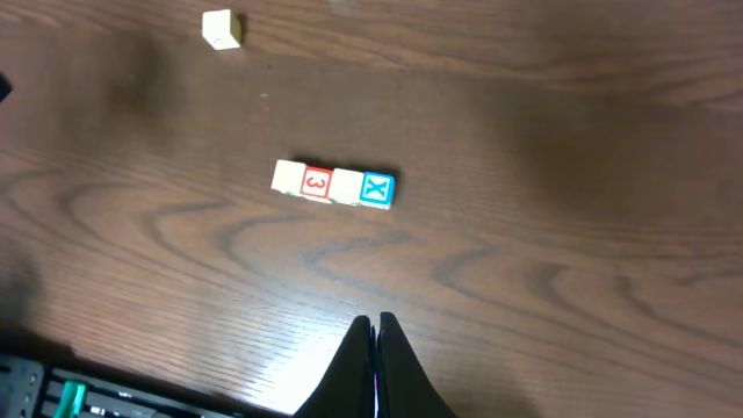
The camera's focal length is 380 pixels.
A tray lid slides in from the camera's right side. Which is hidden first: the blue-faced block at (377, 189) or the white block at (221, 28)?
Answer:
the blue-faced block
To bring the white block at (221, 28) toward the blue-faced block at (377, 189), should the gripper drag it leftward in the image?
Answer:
no
